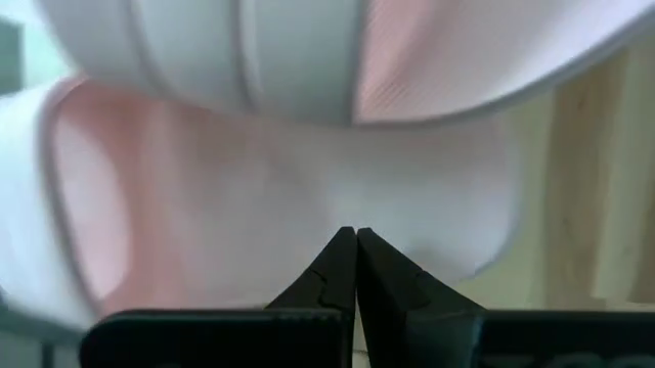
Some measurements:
Is point x=600, y=174 in front of point x=297, y=302, as seen from the camera? Reply YES or NO.
NO
how far between point x=297, y=302 and point x=587, y=323
Use cm. Use a full sentence.
The distance separating point x=297, y=302 and point x=587, y=323 is roughly 4.3 centimeters.
Point x=607, y=62 vs point x=333, y=247: is the first one farther from the camera? Reply YES or NO.
YES
Compute the depth of point x=587, y=323 in camera coordinates. Use cm. Use a full sentence.
The range from the camera to point x=587, y=323 is 3.5 centimeters.
If I'm looking through this camera, how far away is point x=607, y=105? Use cm. Use a full sentence.
The depth of point x=607, y=105 is 24.4 centimeters.
What's the straight distance from point x=600, y=174 over to point x=607, y=62? Use cm. Use a full sentence.
Between point x=600, y=174 and point x=607, y=62, the distance is 8.2 centimeters.
Please give distance of point x=562, y=124 from point x=333, y=247. Use cm. Use a full sentence.
Point x=562, y=124 and point x=333, y=247 sit about 25.0 centimeters from each other.
